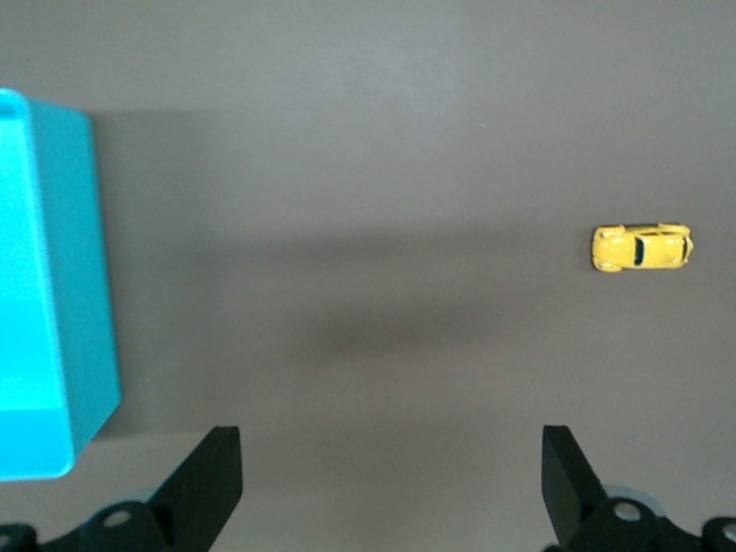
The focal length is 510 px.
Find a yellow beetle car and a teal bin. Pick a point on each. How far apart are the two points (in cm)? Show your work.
Yellow beetle car: pixel (656, 245), depth ≈ 49.8 cm
Teal bin: pixel (59, 381), depth ≈ 41.5 cm
Offset in the image plane ≈ 53.8 cm
Depth offset = 49.8 - 41.5 = 8.3 cm
Total distance = √(offset in the image plane² + depth offset²) = √(53.8² + 8.3²) = 54.4 cm
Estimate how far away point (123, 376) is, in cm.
51.8
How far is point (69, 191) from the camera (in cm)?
43.0
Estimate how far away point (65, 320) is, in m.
0.421
